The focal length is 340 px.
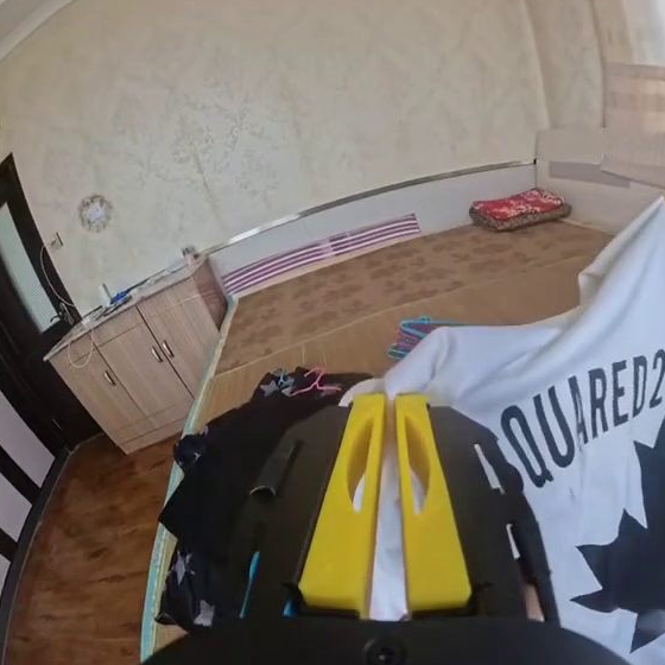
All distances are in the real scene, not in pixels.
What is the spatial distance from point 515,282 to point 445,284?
31.8 cm

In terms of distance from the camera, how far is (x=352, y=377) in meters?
1.02

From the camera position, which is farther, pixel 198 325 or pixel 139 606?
pixel 198 325

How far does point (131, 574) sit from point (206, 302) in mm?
1570

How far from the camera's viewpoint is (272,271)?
7.571 ft

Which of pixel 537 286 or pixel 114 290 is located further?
pixel 114 290

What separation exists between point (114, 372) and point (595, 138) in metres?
3.43

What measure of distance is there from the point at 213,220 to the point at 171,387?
111.7 centimetres

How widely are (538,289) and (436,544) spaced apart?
1.40 meters

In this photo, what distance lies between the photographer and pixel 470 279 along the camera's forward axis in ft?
4.73

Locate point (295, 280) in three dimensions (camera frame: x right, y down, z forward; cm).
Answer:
(-25.0, -34.1, 223.5)

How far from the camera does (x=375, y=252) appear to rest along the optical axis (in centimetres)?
228.3

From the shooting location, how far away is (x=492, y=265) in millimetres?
1526

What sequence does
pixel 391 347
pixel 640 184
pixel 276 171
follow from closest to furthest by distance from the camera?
pixel 391 347 < pixel 640 184 < pixel 276 171

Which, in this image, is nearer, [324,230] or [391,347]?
[391,347]

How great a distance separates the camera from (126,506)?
5.875 ft

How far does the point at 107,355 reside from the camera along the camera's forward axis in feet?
6.40

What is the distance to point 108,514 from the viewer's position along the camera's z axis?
178.1cm

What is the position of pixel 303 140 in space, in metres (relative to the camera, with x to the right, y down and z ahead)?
(-0.227, -1.239, 2.033)

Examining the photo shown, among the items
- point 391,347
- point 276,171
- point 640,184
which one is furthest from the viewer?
point 276,171

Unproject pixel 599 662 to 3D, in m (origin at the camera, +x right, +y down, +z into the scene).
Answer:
(0.042, 0.054, 0.025)

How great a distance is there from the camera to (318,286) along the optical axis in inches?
78.55

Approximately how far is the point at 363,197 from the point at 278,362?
141.8 cm
